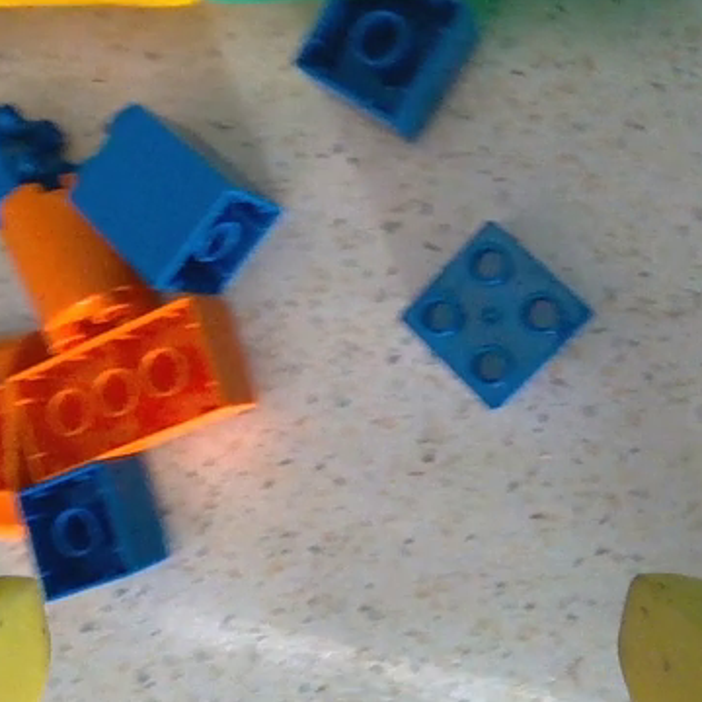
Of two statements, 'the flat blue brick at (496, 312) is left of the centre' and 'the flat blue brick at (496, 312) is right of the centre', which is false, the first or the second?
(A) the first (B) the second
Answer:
A
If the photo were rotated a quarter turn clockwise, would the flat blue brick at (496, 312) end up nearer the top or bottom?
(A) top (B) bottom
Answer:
B
